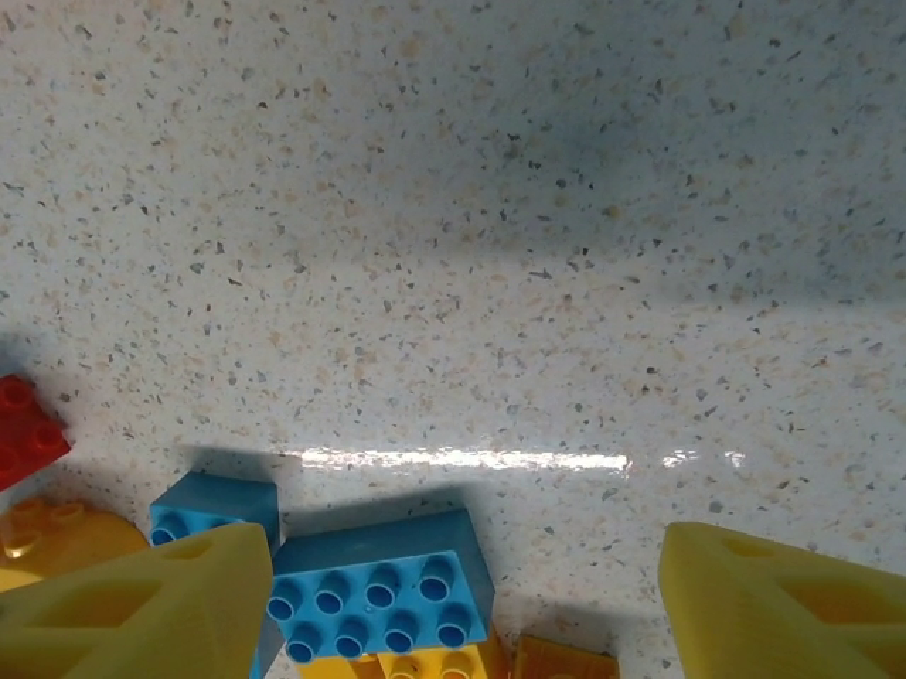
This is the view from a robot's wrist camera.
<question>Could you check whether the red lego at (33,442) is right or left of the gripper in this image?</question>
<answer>left</answer>
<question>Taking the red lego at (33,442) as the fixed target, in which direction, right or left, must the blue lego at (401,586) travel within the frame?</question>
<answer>left</answer>
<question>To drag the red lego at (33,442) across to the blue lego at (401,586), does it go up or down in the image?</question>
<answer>down</answer>
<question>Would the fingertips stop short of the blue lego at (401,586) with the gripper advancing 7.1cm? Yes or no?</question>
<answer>no</answer>
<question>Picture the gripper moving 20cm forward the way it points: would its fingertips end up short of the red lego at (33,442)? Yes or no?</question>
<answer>no</answer>
